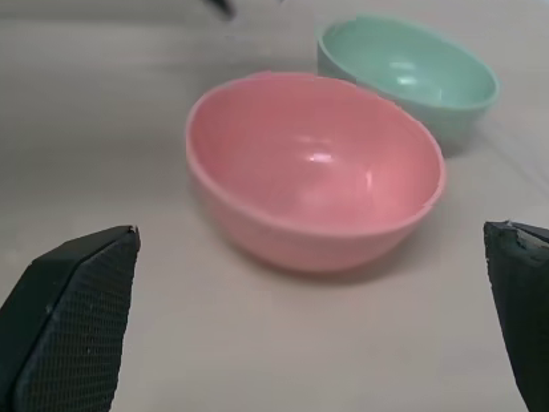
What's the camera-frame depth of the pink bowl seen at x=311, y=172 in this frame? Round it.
Roughly 13 inches from the viewpoint.
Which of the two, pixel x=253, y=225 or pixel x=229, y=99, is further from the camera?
Pixel x=229, y=99, by depth.
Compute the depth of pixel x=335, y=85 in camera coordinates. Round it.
The camera is 12 inches from pixel x=335, y=85.
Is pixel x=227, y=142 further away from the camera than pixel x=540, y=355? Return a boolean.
true
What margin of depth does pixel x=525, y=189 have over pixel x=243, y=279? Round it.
by 5 inches
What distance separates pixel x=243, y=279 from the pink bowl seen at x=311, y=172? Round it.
Just about 4 inches.
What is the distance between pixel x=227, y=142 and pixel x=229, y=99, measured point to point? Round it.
~1 inch
